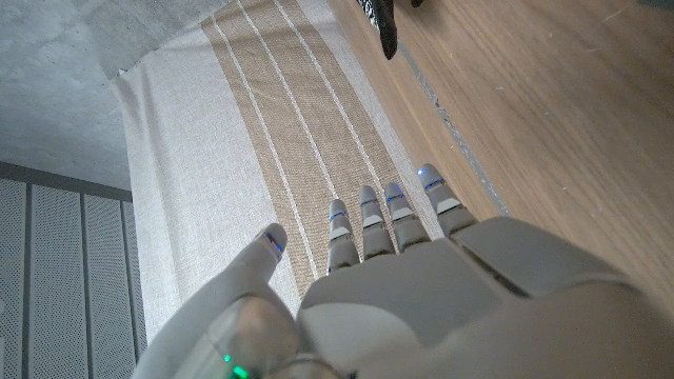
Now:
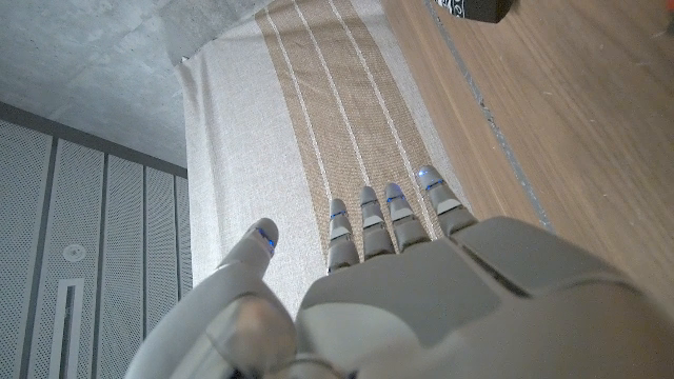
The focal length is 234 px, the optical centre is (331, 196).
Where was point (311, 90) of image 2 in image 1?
[267, 99]
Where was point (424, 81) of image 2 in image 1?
[380, 85]
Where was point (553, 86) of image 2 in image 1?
[505, 81]
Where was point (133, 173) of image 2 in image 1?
[66, 203]
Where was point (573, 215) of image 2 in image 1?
[534, 209]
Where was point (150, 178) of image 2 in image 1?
[89, 208]
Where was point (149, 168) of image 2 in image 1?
[87, 197]
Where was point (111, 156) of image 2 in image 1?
[35, 186]
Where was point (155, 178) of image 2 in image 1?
[96, 207]
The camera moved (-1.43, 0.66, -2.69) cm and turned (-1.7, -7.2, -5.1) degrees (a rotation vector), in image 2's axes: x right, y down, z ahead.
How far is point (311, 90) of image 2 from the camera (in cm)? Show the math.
Match in image 1: (267, 99)
Lens distortion: small, but non-square pixels can throw off triangulation
Depth by eye ≈ 74.7 cm
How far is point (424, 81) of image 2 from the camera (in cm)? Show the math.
Match in image 1: (380, 85)
Lens distortion: small, but non-square pixels can throw off triangulation
Depth by eye ≈ 53.5 cm
